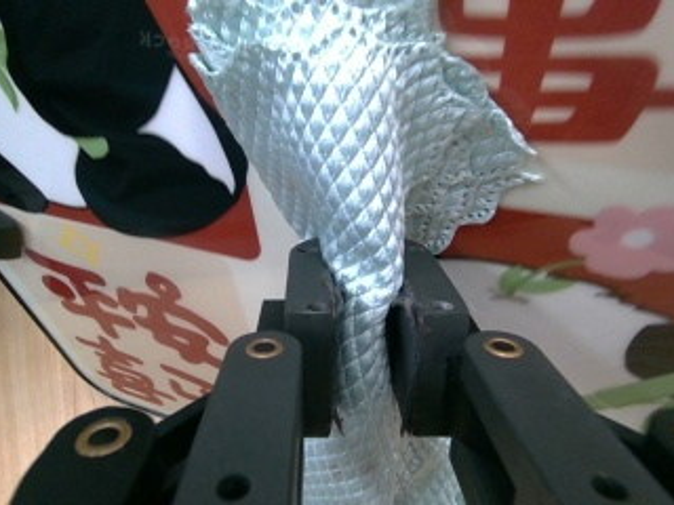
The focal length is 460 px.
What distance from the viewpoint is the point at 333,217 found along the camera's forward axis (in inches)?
3.13

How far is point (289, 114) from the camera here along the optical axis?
0.07 meters

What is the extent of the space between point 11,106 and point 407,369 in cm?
13.0

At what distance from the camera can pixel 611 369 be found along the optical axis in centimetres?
11.6

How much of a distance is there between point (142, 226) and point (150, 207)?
0.036 feet

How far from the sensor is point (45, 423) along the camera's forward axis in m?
0.28

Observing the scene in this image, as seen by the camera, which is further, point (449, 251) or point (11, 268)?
point (11, 268)

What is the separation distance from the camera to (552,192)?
78 mm

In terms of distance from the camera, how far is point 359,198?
0.250ft

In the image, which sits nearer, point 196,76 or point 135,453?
point 135,453

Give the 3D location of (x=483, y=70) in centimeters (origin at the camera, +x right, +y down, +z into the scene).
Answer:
(2.1, -2.6, 6.7)

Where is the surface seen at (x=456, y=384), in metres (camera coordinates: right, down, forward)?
(0.019, 0.022, 0.076)

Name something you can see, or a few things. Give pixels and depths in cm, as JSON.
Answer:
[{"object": "bunched cloth", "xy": [363, 127], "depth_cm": 7.1}, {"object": "board", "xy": [611, 158], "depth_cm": 8.3}]

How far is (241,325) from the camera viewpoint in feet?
0.53

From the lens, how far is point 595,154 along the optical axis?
8.3 centimetres

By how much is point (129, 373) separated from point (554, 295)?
20.8cm

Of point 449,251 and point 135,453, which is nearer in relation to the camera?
point 135,453

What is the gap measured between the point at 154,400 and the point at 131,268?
0.381 ft
